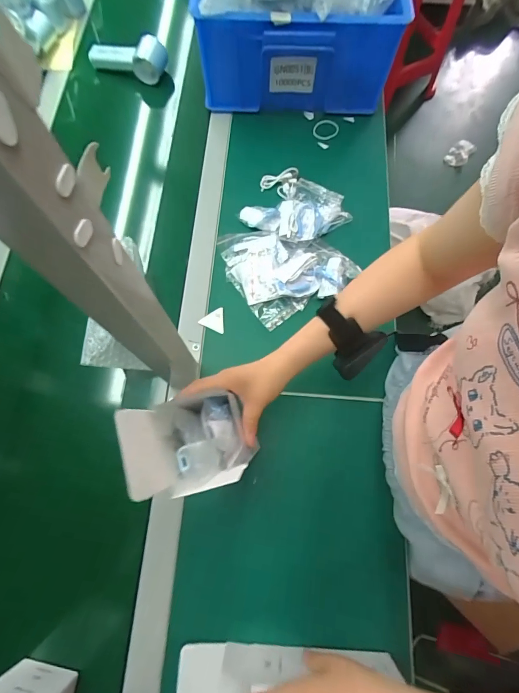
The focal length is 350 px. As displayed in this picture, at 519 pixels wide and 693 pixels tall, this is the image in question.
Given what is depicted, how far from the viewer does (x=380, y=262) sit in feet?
1.294

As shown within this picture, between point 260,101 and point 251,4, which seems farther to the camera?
point 260,101

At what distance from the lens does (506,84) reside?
187.2cm

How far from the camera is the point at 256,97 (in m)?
0.665

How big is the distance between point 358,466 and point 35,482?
1.904ft

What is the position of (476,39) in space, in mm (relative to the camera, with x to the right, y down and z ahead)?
(1196, -1689, 1957)

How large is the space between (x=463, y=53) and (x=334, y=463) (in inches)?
98.06

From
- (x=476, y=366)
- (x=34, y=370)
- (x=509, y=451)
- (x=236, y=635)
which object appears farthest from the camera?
(x=34, y=370)

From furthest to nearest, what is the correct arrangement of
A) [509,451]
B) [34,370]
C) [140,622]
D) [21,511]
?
1. [34,370]
2. [21,511]
3. [140,622]
4. [509,451]

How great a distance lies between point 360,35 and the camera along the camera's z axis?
0.570m

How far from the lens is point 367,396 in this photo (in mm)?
527

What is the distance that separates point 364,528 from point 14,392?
650mm

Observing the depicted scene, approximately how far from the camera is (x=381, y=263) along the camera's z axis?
0.392 m

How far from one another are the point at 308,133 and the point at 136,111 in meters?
0.444

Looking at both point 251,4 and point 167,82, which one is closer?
point 251,4

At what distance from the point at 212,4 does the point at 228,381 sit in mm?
544

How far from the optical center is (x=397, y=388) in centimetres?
44.5

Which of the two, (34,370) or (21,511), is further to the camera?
(34,370)

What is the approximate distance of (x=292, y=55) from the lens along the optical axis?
1.918 ft

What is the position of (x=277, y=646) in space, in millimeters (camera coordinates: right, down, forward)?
(22, 360, 427)

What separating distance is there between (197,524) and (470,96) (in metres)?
2.258

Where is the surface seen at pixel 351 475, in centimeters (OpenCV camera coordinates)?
(12.9, 18.1, 49.8)

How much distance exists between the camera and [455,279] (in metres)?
0.359
